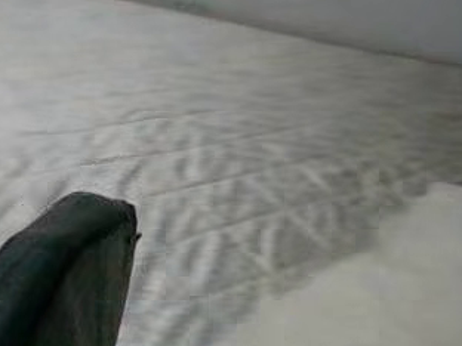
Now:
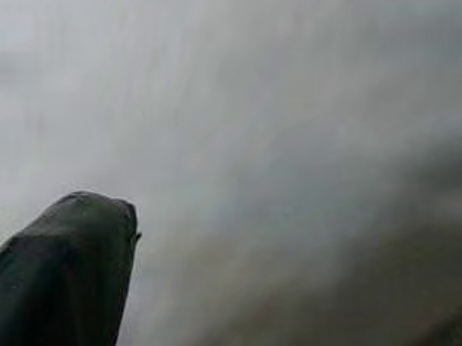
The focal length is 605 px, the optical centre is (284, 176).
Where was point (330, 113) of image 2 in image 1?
out of view
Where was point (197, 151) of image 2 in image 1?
out of view
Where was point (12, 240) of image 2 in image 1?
on the gripper
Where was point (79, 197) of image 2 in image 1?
on the gripper
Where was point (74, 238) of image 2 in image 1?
on the gripper
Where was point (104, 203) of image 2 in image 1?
on the gripper
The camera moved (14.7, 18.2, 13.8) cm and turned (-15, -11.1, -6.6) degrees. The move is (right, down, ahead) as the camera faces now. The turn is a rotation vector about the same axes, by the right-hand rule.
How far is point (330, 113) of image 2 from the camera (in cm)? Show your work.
In image 1: out of view, so can't triangulate
Depth ~ 15.8 cm
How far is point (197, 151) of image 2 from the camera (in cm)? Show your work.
In image 1: out of view, so can't triangulate
Depth ~ 14.7 cm
